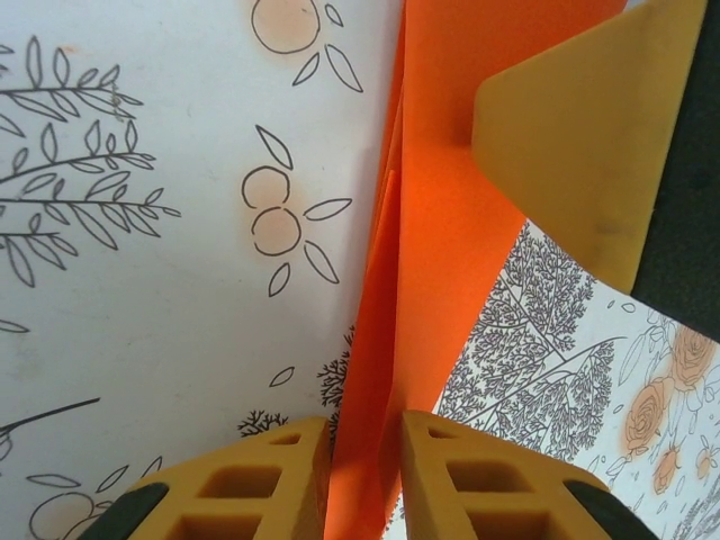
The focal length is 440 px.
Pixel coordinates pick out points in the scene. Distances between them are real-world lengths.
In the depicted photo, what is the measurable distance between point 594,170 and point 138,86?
0.219 feet

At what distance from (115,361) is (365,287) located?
0.05 m

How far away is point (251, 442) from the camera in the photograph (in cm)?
7.8

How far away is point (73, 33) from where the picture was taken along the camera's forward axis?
6.2cm

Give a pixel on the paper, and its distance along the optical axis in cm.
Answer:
(433, 248), 9.5 cm

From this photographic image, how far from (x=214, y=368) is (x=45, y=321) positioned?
2.7cm

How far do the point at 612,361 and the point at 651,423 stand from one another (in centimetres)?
4.6

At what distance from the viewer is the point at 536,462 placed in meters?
0.07

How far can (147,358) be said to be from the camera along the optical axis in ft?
0.24

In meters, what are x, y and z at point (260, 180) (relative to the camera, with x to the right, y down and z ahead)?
(-0.017, -0.016, 0.079)

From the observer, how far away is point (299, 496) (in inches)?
2.47

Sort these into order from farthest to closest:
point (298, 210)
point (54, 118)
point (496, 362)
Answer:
point (496, 362) → point (298, 210) → point (54, 118)

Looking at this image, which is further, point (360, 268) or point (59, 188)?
point (360, 268)

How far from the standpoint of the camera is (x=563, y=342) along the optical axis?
0.436ft

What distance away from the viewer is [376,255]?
0.299 ft

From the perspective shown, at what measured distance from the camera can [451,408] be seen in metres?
0.11

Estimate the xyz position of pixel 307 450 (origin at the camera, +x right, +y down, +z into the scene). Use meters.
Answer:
(-0.008, 0.031, 0.076)

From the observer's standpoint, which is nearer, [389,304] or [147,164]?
[147,164]
